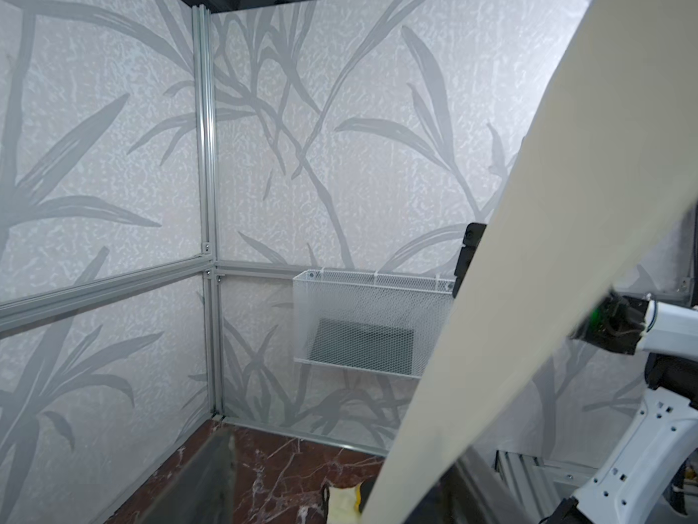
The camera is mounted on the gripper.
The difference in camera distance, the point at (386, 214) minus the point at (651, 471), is 34.3cm.
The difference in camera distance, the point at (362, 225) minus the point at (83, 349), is 22.0cm.
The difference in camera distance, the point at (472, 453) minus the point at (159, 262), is -63.8cm.
